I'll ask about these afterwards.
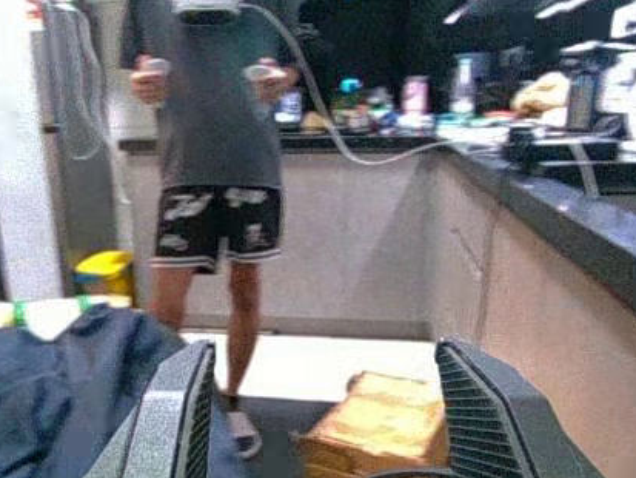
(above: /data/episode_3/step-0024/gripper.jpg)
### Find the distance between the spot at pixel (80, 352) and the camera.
Around 45.0 centimeters.

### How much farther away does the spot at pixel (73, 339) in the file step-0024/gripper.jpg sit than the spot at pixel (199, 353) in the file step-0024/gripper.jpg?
Around 37.1 centimeters.

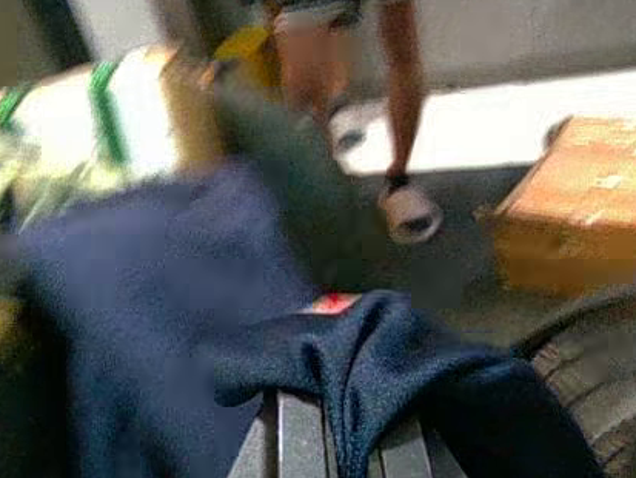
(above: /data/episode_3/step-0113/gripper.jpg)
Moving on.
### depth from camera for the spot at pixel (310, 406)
Around 8.3 centimeters.

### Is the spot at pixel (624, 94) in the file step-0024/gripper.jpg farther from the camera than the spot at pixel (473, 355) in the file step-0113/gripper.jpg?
Yes.

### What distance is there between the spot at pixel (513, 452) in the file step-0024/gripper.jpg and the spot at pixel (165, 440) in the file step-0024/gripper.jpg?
Around 4.4 centimeters.

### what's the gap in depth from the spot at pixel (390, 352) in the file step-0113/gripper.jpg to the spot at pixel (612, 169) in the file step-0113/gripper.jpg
Around 94.6 centimeters.

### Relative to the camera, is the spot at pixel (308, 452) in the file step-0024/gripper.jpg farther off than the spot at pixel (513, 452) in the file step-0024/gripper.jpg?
Yes.

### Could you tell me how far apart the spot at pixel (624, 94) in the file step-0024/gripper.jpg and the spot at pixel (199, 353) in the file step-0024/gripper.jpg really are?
Around 138.6 centimeters.

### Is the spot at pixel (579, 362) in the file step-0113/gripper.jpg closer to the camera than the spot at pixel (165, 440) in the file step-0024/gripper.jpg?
No.

